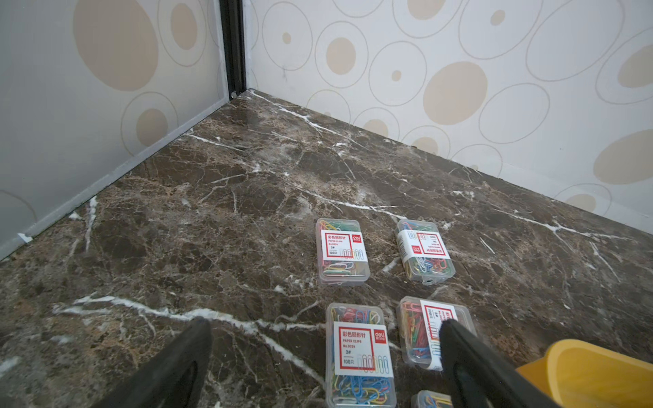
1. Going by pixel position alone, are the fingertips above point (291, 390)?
Yes.
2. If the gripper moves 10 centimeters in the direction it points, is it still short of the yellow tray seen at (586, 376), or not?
No.
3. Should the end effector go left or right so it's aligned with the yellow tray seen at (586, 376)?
Right.
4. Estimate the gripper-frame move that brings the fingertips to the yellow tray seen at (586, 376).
Right: 22.9 centimeters / down: 12.8 centimeters / forward: 5.1 centimeters.
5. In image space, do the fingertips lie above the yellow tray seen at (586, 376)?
Yes.
